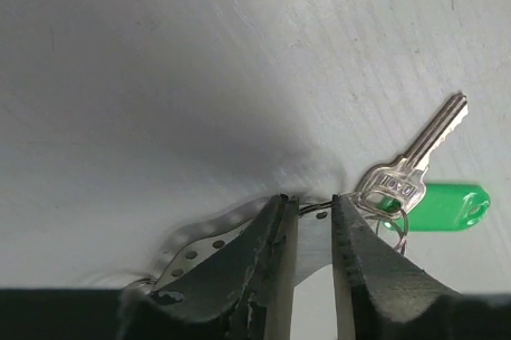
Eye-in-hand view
| fingers closest to the silver key at (392, 187) or the green-tagged key at (451, 210) | silver key |
